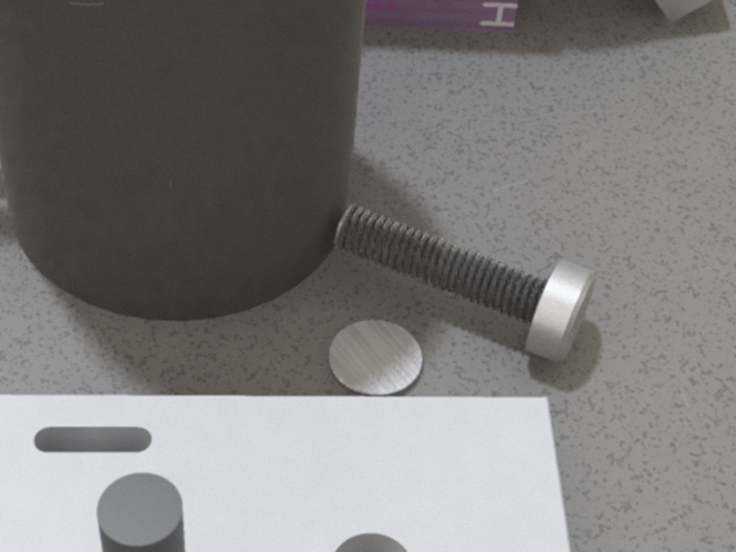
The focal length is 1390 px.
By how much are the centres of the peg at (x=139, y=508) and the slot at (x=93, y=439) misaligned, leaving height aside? 5 centimetres
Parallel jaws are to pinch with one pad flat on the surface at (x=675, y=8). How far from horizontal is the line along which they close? 0 degrees
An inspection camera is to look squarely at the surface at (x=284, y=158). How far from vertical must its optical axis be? 90 degrees
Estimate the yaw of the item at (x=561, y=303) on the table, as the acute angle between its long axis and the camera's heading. 69 degrees
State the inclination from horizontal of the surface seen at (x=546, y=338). 79 degrees
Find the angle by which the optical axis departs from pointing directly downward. 41 degrees
